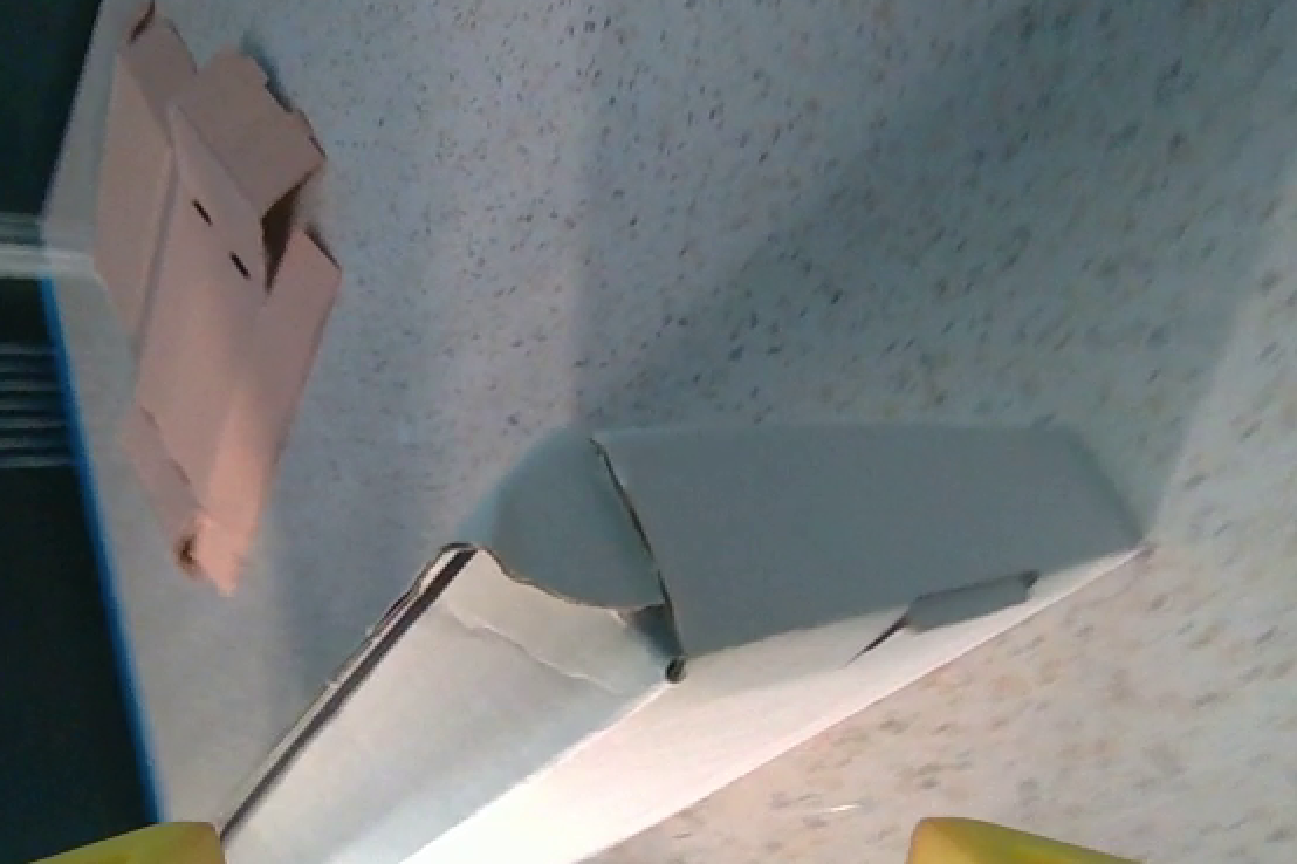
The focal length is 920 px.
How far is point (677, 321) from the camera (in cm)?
25.7
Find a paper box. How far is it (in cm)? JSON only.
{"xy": [223, 289], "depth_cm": 46.2}
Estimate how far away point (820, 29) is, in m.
0.214
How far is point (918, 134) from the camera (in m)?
0.199
